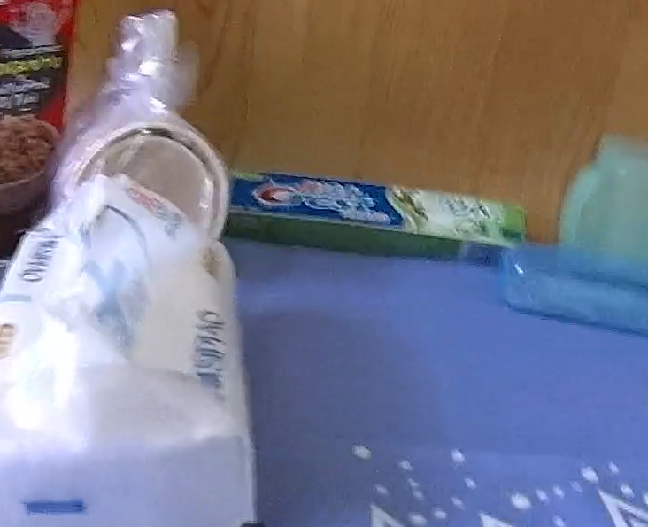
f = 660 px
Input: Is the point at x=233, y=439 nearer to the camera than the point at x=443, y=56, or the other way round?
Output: the point at x=233, y=439
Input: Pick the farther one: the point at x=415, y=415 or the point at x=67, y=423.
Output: the point at x=415, y=415
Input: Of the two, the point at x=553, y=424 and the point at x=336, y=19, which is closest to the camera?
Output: the point at x=553, y=424
